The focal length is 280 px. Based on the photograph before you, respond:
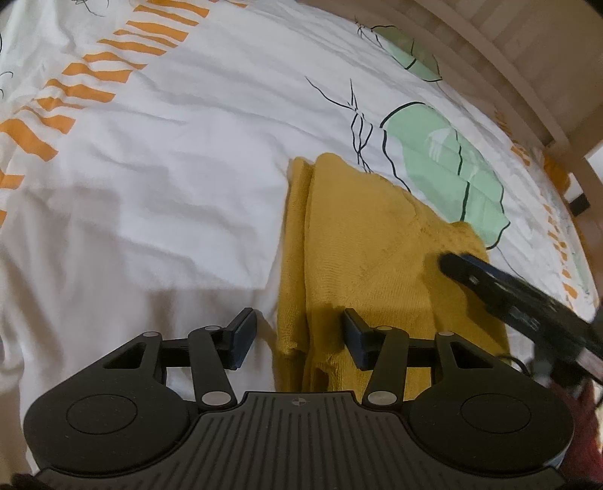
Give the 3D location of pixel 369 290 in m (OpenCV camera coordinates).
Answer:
(0.042, 0.022, 0.160)

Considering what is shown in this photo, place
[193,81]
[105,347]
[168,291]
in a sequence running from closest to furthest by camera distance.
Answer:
1. [105,347]
2. [168,291]
3. [193,81]

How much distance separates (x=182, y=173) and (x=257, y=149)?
0.195 feet

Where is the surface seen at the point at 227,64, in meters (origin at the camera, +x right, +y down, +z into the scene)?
(-0.074, -0.196, 0.239)

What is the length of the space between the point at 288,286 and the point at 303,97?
0.703 feet

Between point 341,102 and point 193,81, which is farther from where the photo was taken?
point 341,102

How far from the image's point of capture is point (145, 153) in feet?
0.508

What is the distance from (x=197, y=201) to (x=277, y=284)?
0.069 meters

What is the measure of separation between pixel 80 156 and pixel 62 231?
5.6cm

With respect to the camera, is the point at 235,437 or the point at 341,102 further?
the point at 341,102

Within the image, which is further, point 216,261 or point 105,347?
point 216,261

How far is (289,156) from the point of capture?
208 mm

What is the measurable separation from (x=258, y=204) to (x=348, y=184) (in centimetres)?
6.4

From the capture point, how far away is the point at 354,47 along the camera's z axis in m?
0.418

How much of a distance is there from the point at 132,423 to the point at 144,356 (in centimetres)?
3.2

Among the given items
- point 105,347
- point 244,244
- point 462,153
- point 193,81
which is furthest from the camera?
point 462,153

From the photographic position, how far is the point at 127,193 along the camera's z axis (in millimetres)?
138

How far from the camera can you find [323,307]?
0.147 meters

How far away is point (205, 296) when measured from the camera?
0.136 m

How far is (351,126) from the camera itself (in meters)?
0.279

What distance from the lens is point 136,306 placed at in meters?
0.117

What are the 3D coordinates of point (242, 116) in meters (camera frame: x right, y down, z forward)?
(-0.043, -0.105, 0.197)

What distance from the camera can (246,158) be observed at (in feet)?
0.617
